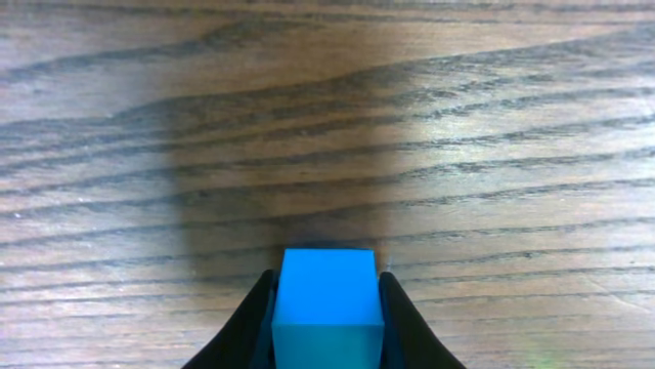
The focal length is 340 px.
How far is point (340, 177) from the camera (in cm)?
8.6
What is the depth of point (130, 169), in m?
0.085
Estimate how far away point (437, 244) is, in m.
0.096
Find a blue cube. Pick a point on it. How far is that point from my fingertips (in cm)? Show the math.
Where the fingertips would meet: at (327, 291), depth ≈ 9.9 cm
Blue cube: at (329, 323), depth ≈ 7.3 cm
Ahead = object depth − fingertip depth = 7.3 − 9.9 = -2.6 cm
Right of the fingertips ≈ 0.0 cm
Down from the fingertips ≈ -0.1 cm
Straight-line distance = √(ahead² + right² + down²) = √((-2.6)² + 0.0² + (-0.1)²) = 2.6 cm
